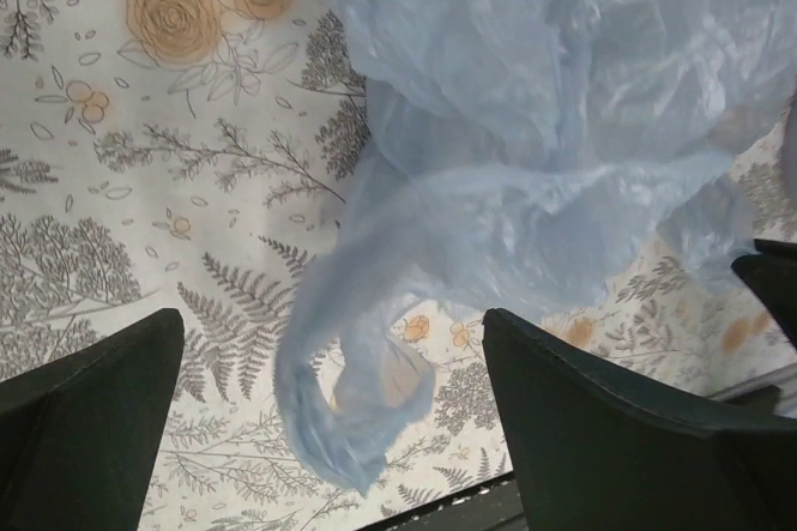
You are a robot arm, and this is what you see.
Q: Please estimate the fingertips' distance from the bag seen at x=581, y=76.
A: 142 mm
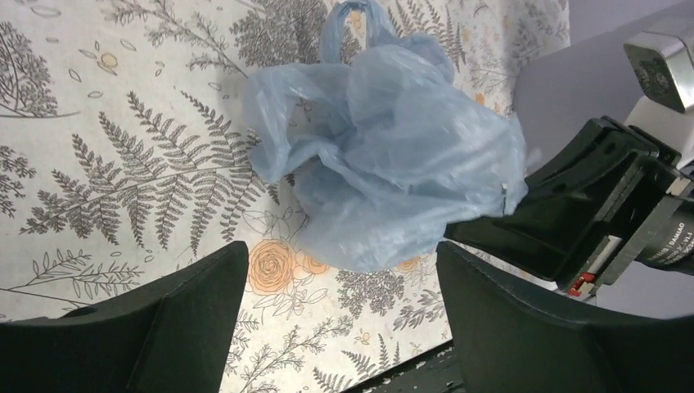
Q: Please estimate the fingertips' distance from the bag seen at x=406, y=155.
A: 73 mm
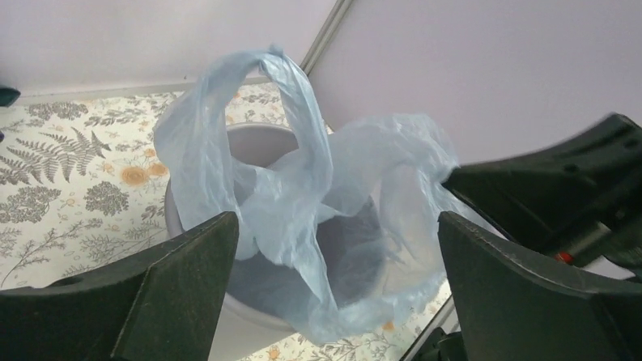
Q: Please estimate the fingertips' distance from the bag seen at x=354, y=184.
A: 134 mm
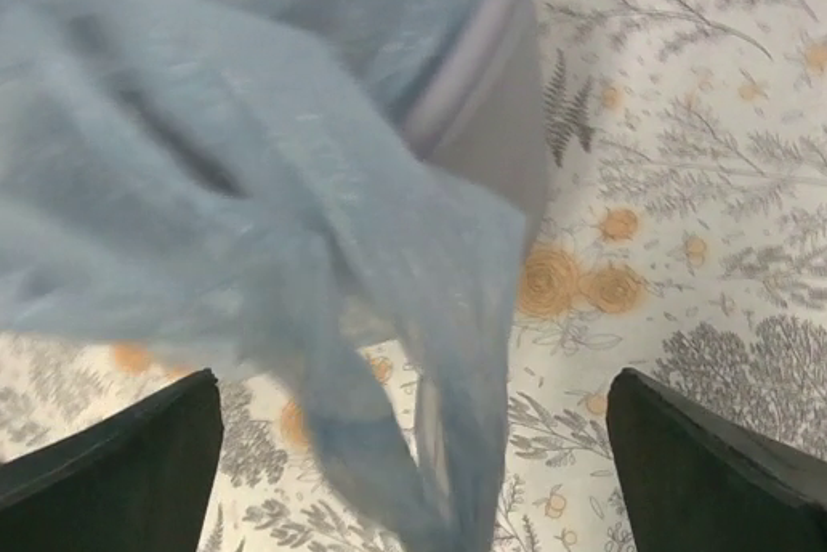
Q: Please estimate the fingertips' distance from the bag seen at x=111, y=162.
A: 79 mm
